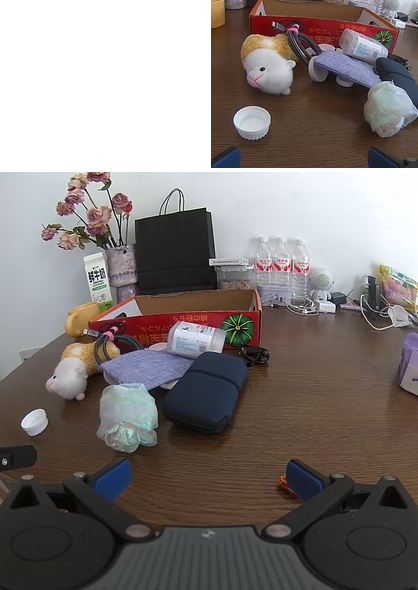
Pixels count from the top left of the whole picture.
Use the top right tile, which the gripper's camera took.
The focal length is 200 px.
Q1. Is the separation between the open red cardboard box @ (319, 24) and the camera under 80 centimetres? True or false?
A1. True.

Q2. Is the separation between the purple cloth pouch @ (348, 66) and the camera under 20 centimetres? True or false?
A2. False.

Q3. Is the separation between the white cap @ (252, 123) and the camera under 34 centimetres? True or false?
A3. True.

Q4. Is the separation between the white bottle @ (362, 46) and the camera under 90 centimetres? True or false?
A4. True.

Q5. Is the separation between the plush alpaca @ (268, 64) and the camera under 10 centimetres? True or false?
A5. False.

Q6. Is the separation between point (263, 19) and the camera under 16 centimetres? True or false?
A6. False.

